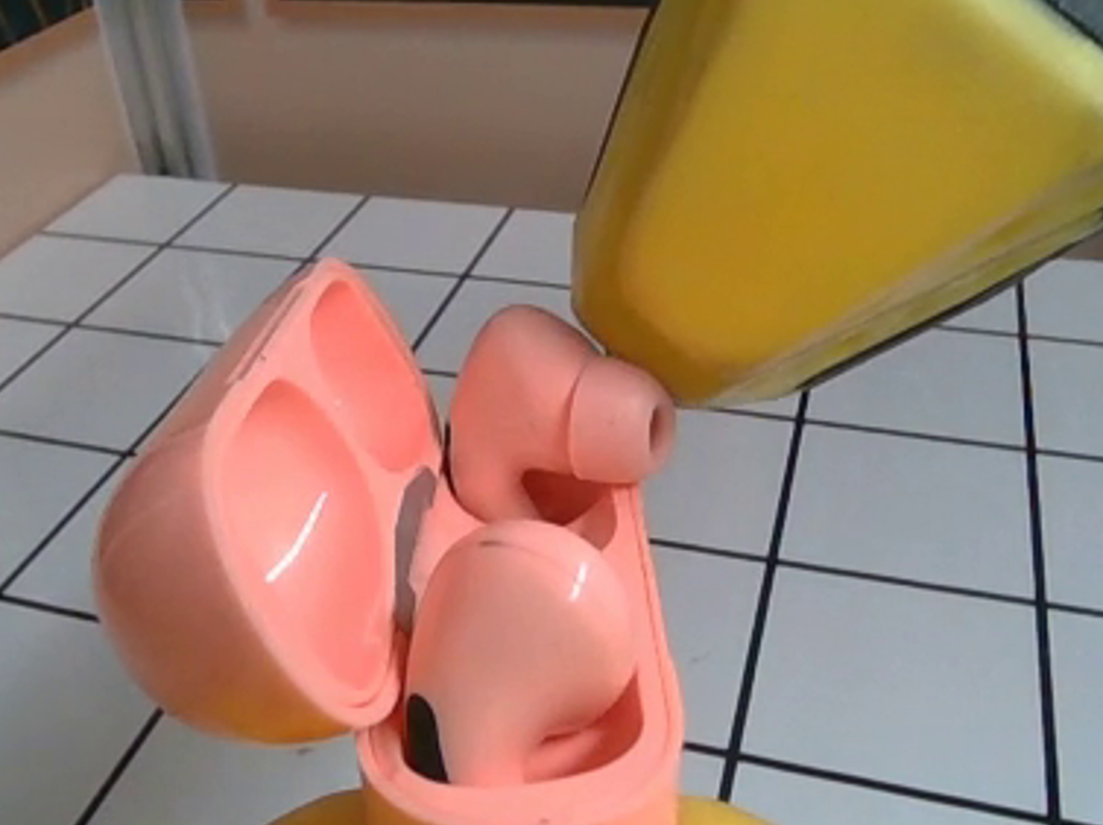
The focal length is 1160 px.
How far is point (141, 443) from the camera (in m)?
0.556
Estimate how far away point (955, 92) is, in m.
0.086
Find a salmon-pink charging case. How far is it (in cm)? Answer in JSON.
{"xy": [273, 539], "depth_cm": 7.3}
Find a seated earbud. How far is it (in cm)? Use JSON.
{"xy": [519, 656], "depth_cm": 7.2}
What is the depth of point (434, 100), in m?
0.785
